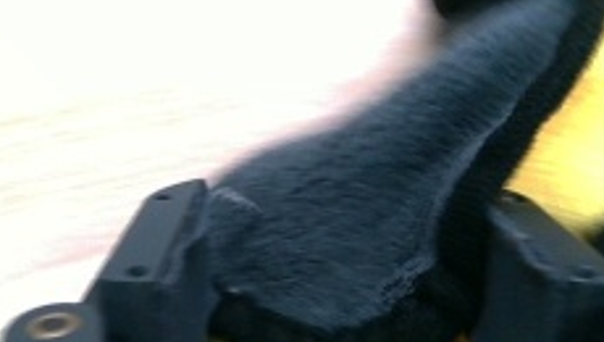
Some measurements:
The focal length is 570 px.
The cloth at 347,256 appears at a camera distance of 102 millimeters.
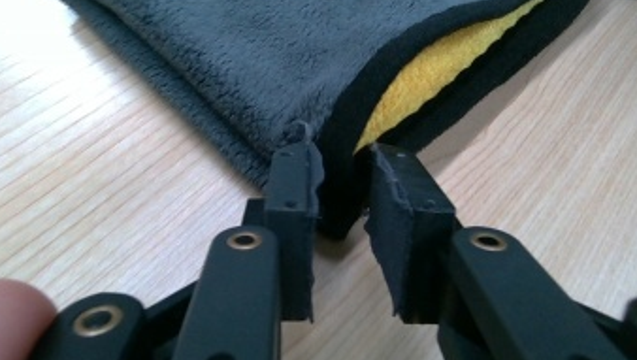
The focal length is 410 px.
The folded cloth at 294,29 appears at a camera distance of 134 millimeters.
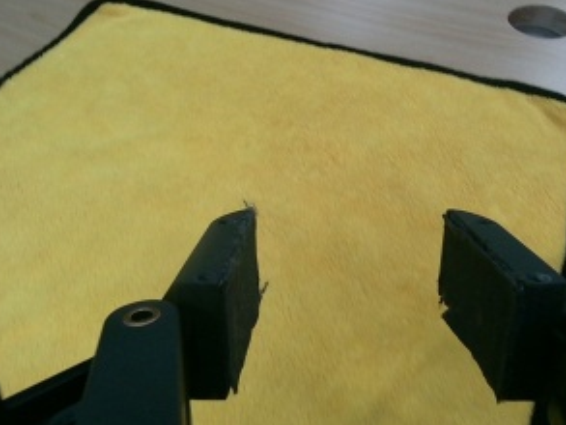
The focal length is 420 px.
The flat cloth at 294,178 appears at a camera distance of 236 millimeters.
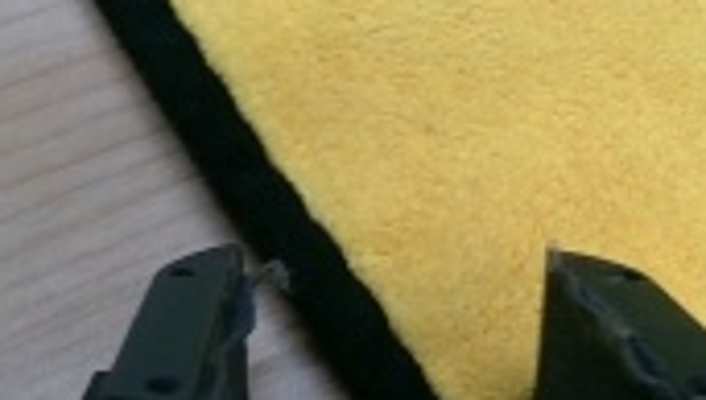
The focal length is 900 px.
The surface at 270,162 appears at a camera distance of 128 millimeters.
